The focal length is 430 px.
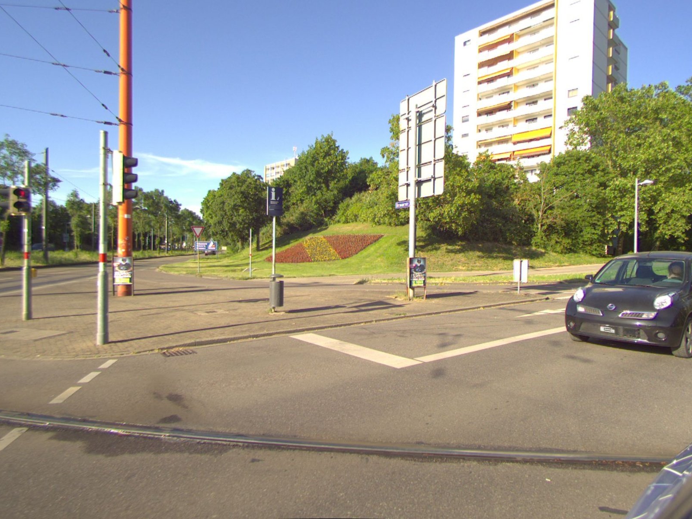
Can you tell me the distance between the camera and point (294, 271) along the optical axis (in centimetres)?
2863

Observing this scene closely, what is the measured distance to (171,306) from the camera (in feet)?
37.2

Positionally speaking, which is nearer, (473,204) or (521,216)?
(473,204)

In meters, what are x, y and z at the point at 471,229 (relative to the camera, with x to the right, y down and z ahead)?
(10.89, -2.53, 37.60)

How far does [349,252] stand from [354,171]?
21458mm

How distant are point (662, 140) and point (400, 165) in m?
40.7

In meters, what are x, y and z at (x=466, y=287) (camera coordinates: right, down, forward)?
(4.83, 1.09, 17.38)

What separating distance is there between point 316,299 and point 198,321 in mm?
4155

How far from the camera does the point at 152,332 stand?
8.00 metres

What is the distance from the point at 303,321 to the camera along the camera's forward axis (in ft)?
29.7

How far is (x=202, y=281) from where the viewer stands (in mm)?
20570

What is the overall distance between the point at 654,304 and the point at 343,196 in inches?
1811

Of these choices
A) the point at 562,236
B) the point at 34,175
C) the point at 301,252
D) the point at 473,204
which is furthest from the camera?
the point at 562,236

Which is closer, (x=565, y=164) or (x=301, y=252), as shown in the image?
(x=301, y=252)

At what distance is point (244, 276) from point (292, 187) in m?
27.1

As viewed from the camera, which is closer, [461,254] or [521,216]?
[461,254]

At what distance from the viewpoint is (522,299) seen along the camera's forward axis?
1327 centimetres

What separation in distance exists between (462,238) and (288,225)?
21593 millimetres

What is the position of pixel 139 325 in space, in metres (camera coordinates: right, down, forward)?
(-4.24, 1.31, 8.70)

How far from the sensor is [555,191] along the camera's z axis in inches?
1788

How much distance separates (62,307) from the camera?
11236 mm

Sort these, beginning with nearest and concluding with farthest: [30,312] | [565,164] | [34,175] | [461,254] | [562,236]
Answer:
[30,312] → [34,175] → [461,254] → [562,236] → [565,164]

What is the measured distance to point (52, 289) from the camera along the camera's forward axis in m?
15.4
